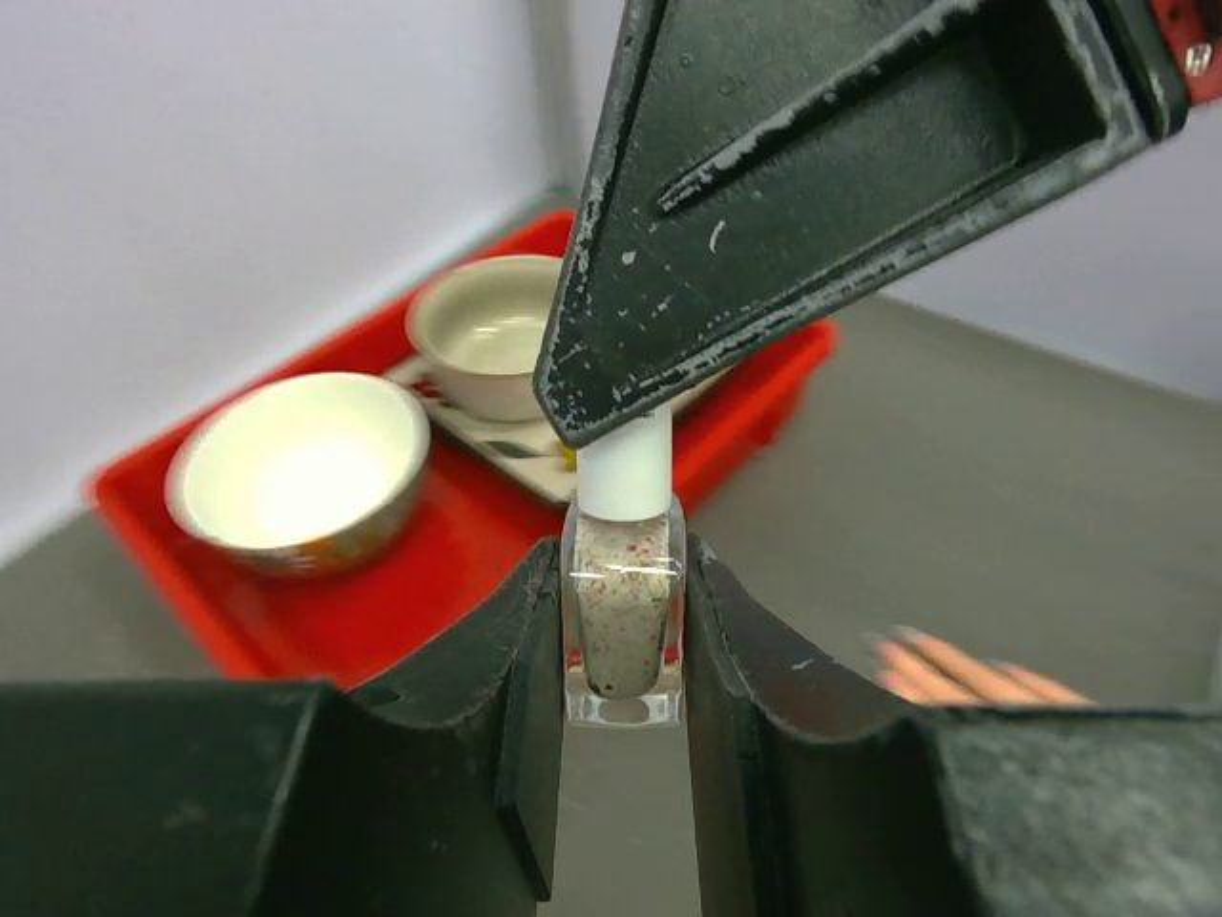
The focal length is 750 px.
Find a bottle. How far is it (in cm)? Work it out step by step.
Pixel: (625, 530)
Edge pixels: (562, 566), (684, 566)
Size in pixels = 684 - 562 = 122 px
Actual size ~ 2.0 cm
Depth = focal length * actual size / size in pixels = 750 * 2.0 / 122 = 12.3 cm
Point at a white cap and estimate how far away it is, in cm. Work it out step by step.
Pixel: (621, 467)
Edge pixels: (577, 463), (671, 463)
Size in pixels = 671 - 577 = 94 px
Actual size ~ 1.6 cm
Depth = focal length * actual size / size in pixels = 750 * 1.6 / 94 = 12.8 cm
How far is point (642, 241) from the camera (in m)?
0.106
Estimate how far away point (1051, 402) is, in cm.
58.4
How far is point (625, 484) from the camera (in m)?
0.124
